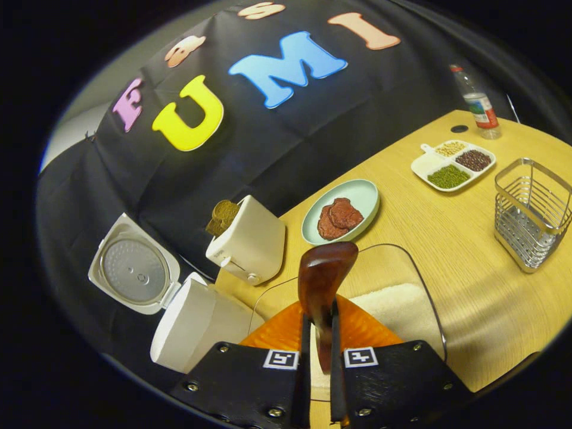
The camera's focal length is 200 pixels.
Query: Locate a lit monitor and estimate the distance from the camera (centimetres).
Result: The camera can't see the lit monitor from here.
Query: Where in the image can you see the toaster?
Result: (x=249, y=241)
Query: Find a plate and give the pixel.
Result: (x=361, y=195)
